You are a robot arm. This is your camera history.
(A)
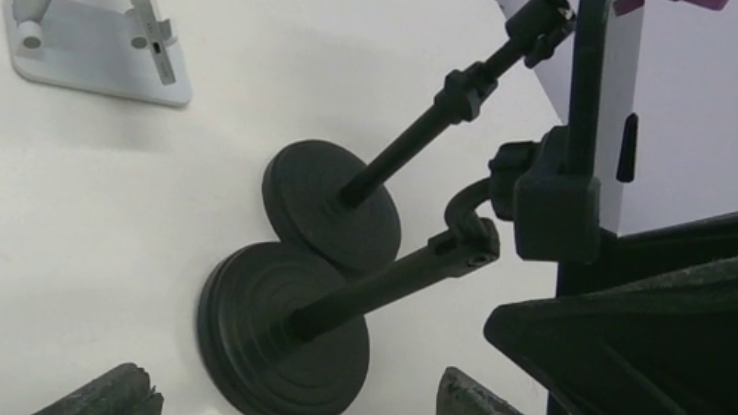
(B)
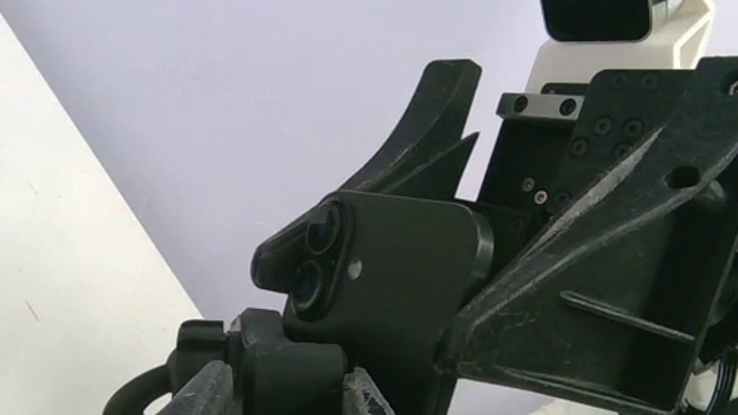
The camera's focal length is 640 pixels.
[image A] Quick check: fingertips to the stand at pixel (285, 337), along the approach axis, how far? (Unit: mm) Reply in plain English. I'd say 136 millimeters.
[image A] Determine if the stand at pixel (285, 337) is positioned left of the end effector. Yes.
